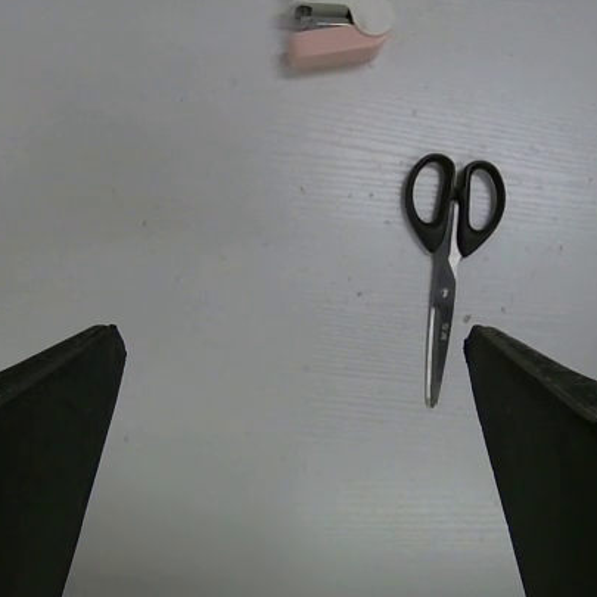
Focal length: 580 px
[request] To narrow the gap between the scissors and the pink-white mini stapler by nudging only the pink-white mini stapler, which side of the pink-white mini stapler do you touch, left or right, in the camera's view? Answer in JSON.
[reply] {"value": "left"}
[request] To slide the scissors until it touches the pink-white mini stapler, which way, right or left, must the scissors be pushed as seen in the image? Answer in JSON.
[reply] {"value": "left"}
